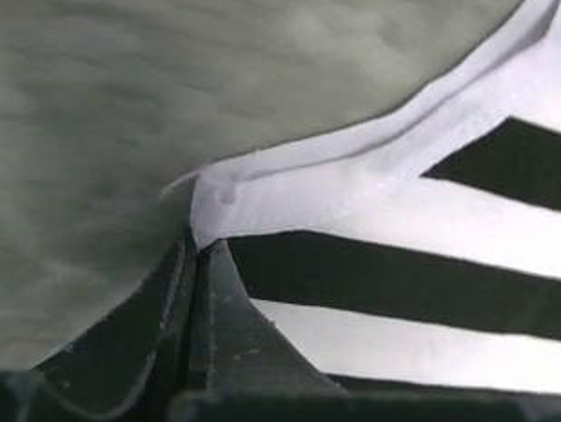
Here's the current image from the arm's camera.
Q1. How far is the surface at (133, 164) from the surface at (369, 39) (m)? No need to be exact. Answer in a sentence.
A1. The real-world distance between the surface at (133, 164) and the surface at (369, 39) is approximately 0.06m.

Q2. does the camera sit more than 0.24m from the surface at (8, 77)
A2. No

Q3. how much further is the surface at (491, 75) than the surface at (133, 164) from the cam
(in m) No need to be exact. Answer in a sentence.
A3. The range offset of the surface at (491, 75) beyond the surface at (133, 164) is 0.02m.

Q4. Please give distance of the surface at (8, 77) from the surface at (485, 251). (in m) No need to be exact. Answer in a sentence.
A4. The Euclidean distance from the surface at (8, 77) to the surface at (485, 251) measures 0.13m.

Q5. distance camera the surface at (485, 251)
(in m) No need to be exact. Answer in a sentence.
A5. The estimated depth of the surface at (485, 251) from the camera is 0.19m.

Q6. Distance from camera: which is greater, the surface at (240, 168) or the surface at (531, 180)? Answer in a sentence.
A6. Of the surface at (240, 168) and the surface at (531, 180), the camera is farther from the surface at (531, 180).

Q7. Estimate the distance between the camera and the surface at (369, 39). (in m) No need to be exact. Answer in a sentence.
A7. The surface at (369, 39) lies at roughly 0.15m from the camera.

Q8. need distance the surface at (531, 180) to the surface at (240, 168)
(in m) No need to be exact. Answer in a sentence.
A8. In the real scene, the surface at (531, 180) and the surface at (240, 168) are separated by 0.08m, point to point.

